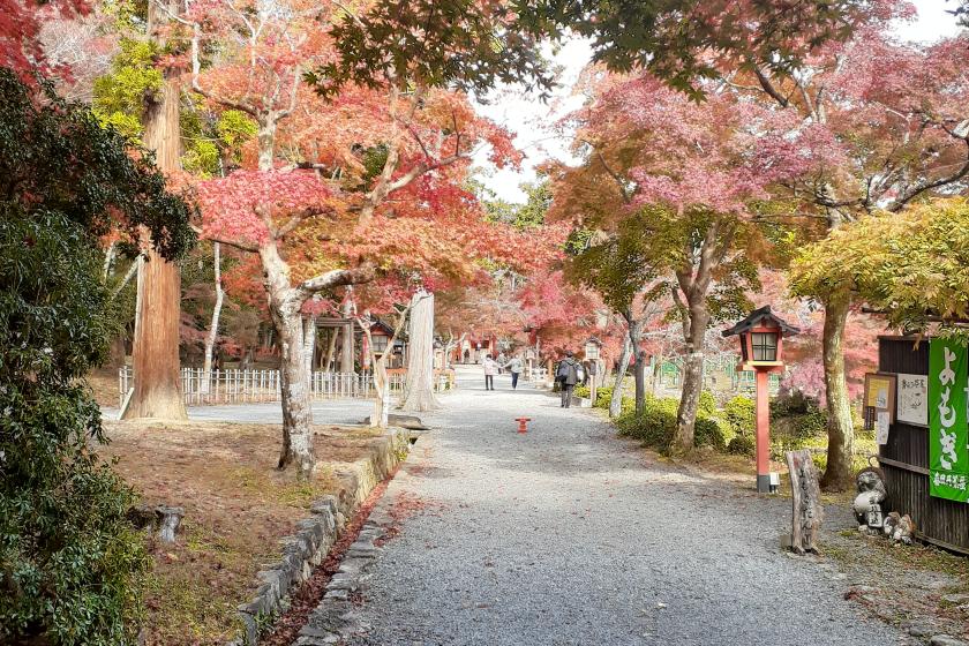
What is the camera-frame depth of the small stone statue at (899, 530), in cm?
732.8
